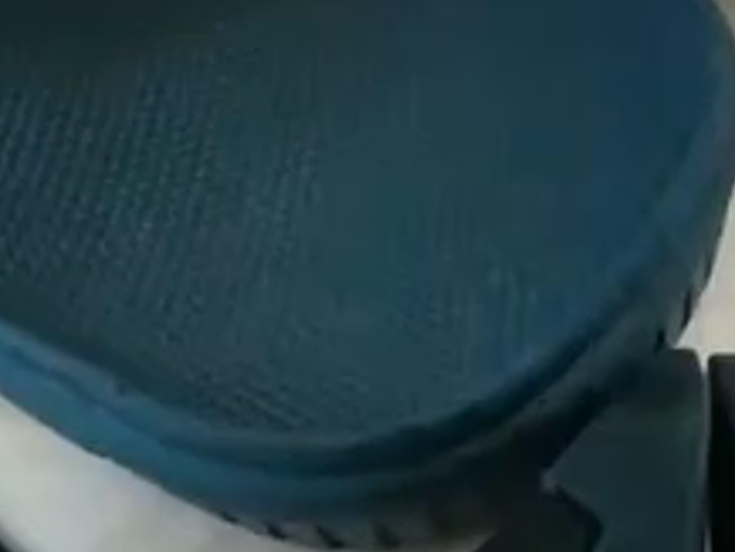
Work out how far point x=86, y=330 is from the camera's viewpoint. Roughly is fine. 4in
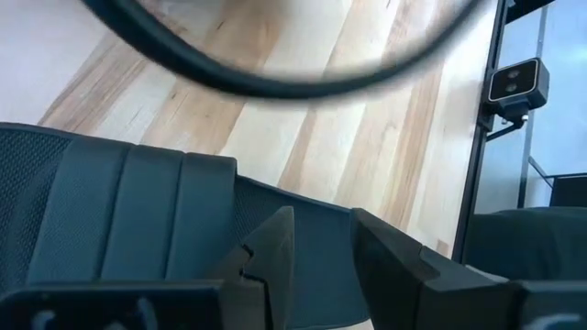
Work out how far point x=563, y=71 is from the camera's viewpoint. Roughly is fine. 101in
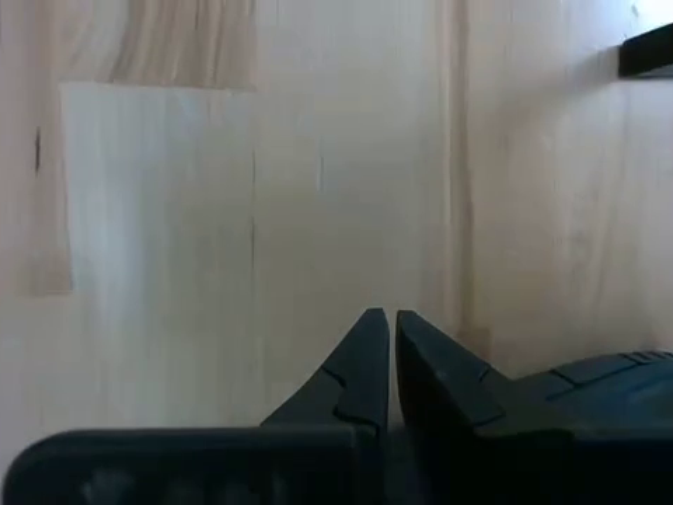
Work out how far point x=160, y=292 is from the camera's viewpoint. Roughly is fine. 4in
